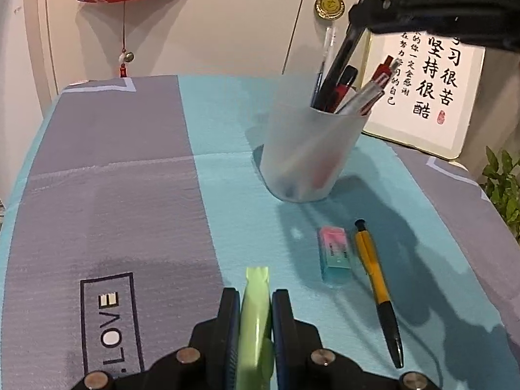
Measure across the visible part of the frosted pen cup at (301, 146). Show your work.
Actual span ~ 7.1 cm
Endpoints: (267, 129), (343, 168)
Span in the image = sqrt((343 - 267)**2 + (168 - 129)**2) = 85 px
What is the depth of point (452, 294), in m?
0.232
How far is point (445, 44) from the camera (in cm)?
30.5
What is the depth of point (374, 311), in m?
0.210
